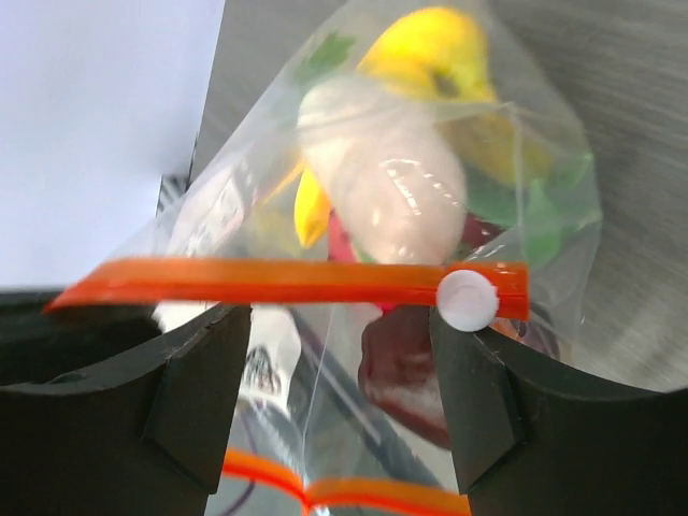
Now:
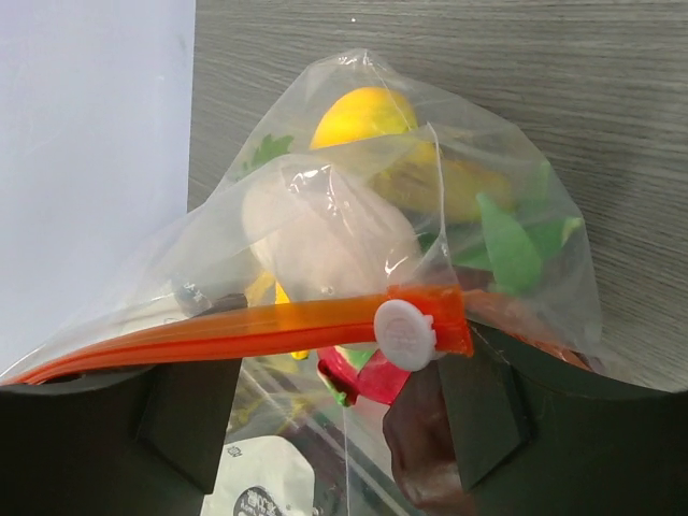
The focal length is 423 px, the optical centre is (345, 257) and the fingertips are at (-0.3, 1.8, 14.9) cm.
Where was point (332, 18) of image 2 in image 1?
out of view
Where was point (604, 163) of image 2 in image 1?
[619, 142]
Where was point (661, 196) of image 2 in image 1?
[659, 179]
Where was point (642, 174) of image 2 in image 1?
[648, 157]
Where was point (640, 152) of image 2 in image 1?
[652, 137]
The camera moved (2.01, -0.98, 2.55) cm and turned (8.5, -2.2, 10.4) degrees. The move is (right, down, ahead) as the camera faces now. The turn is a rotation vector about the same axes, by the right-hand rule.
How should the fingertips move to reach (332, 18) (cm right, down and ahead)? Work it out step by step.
Match in image 1: out of view, so can't triangulate
Depth by eye ≈ 30.1 cm
Right of the camera ≈ -0.9 cm
Down from the camera ≈ -17.2 cm
From the fingertips = (right, down, depth) - fingertips = (-0.9, -17.2, 30.1) - (-0.3, 1.8, 14.9) = (-0.6, -19.0, 15.2) cm
Between the fingers? no
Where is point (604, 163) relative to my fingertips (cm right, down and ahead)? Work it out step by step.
Match in image 1: (619, 142)
Lens distortion: small
Corrected for the turn = (619, 142) rotated by (-8.5, 2.2, -10.4) degrees = (612, 157)
Disparity in x = 612 - 604 = 8 px, too small to triangulate
Depth by eye ≈ 19.2 cm
Right of the camera = (x - centre x) · depth / focal length = (604 - 345) · 19.2 / 423 = 11.8 cm
Down from the camera = (y - centre y) · depth / focal length = (163 - 257) · 19.2 / 423 = -4.3 cm
From the fingertips = (right, down, depth) - fingertips = (11.8, -4.3, 19.2) - (-0.3, 1.8, 14.9) = (12.1, -6.1, 4.3) cm
Between the fingers? no
